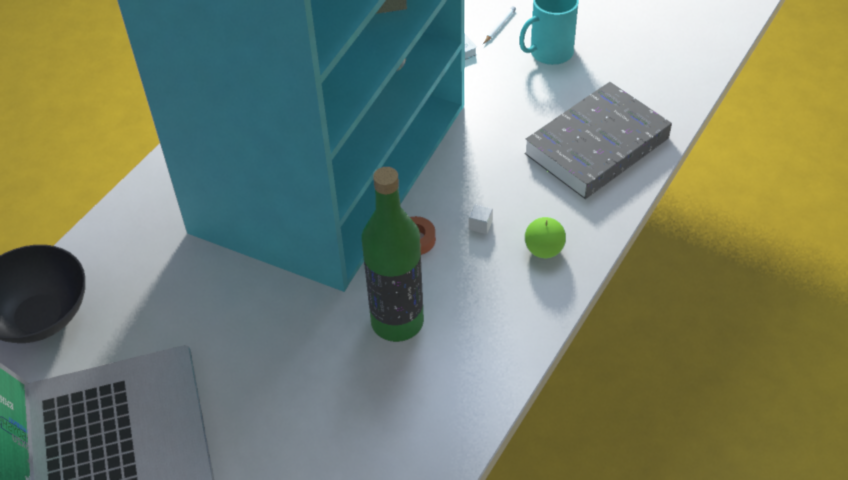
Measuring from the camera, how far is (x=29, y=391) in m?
1.522

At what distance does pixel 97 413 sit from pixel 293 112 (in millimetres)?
492

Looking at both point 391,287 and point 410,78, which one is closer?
point 391,287

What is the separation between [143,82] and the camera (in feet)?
4.825

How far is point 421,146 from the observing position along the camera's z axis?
1798 millimetres

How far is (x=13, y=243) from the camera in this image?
2622 millimetres

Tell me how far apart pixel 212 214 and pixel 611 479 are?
1.010 m

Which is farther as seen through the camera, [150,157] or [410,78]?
[150,157]

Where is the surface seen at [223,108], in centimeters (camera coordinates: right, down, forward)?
(-25.7, -16.8, 143.4)

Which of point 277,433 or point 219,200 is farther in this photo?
point 219,200

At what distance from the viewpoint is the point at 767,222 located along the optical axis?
102.24 inches

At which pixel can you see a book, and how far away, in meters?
[597, 139], 1.765 meters

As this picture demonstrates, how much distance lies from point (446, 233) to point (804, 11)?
71.56 inches

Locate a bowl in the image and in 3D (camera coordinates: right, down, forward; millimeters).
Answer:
(38, 292), at (-565, 77, 1640)

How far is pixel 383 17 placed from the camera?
1594mm

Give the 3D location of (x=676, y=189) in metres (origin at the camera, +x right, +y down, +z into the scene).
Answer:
(0.602, -0.120, 2.670)

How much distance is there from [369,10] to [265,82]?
162mm

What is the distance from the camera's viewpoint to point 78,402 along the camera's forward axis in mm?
1509

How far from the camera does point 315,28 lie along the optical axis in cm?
137.8
